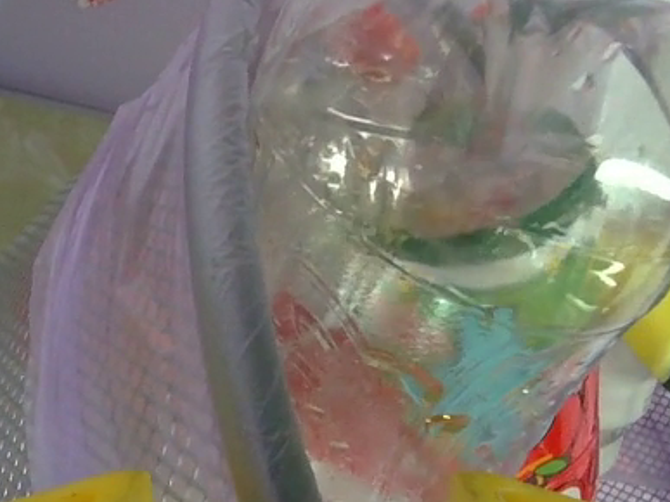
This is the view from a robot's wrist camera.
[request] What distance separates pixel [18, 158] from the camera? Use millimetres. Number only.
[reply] 412
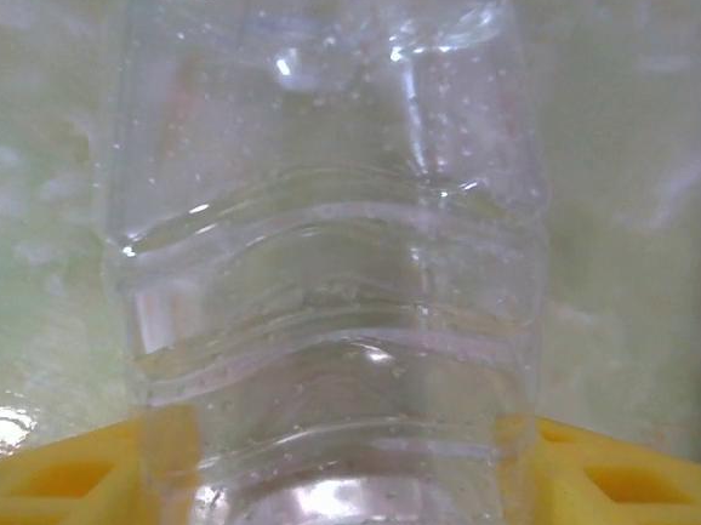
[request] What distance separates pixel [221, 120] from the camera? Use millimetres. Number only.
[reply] 116
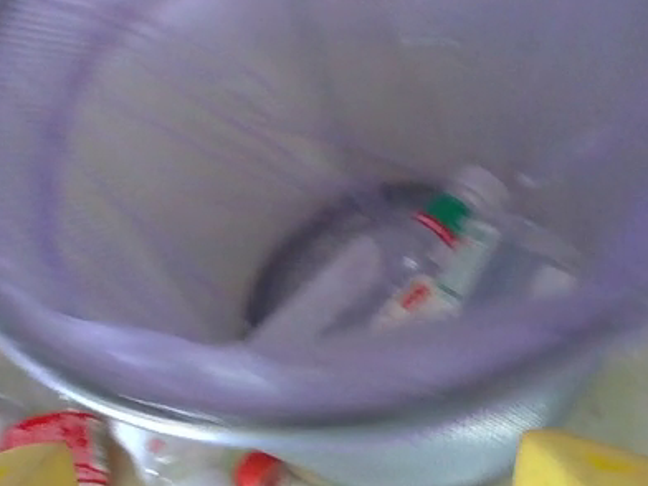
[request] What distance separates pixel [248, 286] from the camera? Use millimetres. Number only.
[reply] 436
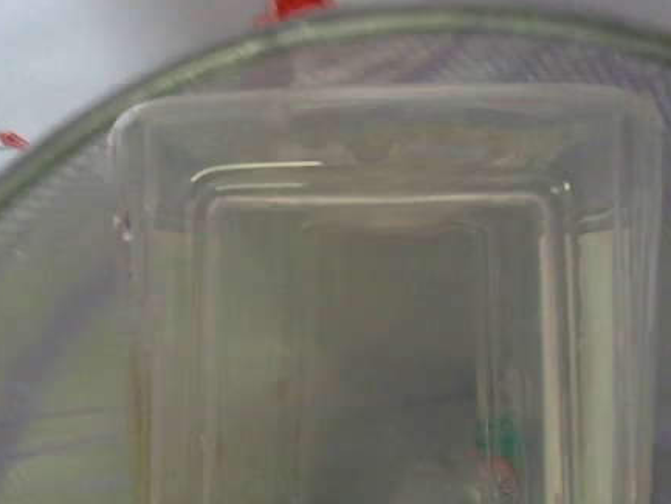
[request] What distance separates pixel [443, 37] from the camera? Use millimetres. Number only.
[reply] 146
